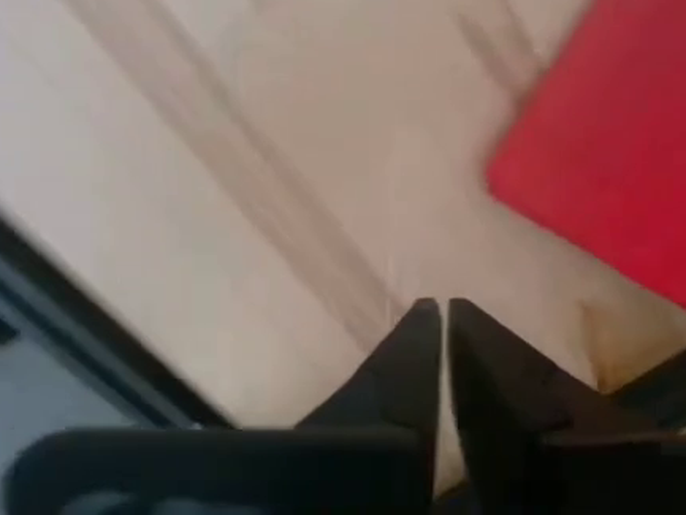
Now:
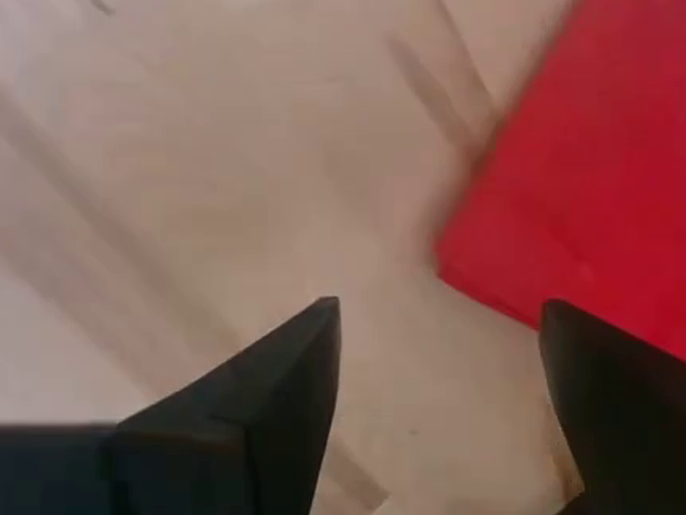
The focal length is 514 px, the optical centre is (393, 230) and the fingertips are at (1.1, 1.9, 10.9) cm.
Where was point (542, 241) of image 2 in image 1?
[576, 169]
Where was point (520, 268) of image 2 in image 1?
[555, 190]
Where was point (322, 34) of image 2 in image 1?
[407, 11]
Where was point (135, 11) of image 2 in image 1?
out of view
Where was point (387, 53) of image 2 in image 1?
[452, 23]
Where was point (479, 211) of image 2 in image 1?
[522, 142]
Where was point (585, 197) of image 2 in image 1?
[616, 135]
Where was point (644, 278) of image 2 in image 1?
[670, 207]
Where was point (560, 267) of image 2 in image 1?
[593, 192]
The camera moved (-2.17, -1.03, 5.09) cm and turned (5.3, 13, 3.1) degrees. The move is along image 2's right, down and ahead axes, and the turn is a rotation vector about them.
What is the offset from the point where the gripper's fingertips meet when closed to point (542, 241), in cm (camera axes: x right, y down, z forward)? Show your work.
In image 1: (576, 169)
Lens distortion: small
Without the rotation = (576, 169) rotated by (-5.3, -13, -3.1) degrees = (450, 213)
Parallax in x = 450 - 542 = -92 px
Pixels from centre = 450 - 393 = 57 px
Depth = (focal length × move right - pixels from centre × move ahead) / parallax = (514 × (-2.17) - 57 × 5.09) / (-92) = (-1115.38 - 290.13) / (-92) = -1405.51 / (-92) = 15.3 cm
Right of the camera = (x - centre x) × depth / focal length = (542 - 393) × 15.3 / 514 = 4.4 cm
Down from the camera = (y - centre y) × depth / focal length = (241 - 230) × 15.3 / 514 = 0.3 cm
Offset = (right, down, depth) - fingertips = (4.4, 0.3, 15.3) - (1.1, 1.9, 10.9) = (3.3, -1.6, 4.4) cm
Between the fingers? no
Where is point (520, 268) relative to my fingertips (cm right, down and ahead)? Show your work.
In image 1: (555, 190)
Lens distortion: small
Without the rotation = (555, 190) rotated by (-5.3, -13, -3.1) degrees = (432, 233)
Parallax in x = 432 - 520 = -88 px
Pixels from centre = 432 - 393 = 39 px
Depth = (focal length × move right - pixels from centre × move ahead) / parallax = (514 × (-2.17) - 39 × 5.09) / (-88) = (-1115.38 - 198.51) / (-88) = -1313.89 / (-88) = 14.9 cm
Right of the camera = (x - centre x) × depth / focal length = (520 - 393) × 14.9 / 514 = 3.7 cm
Down from the camera = (y - centre y) × depth / focal length = (268 - 230) × 14.9 / 514 = 1.1 cm
Offset = (right, down, depth) - fingertips = (3.7, 1.1, 14.9) - (1.1, 1.9, 10.9) = (2.6, -0.8, 4.0) cm
Between the fingers? no
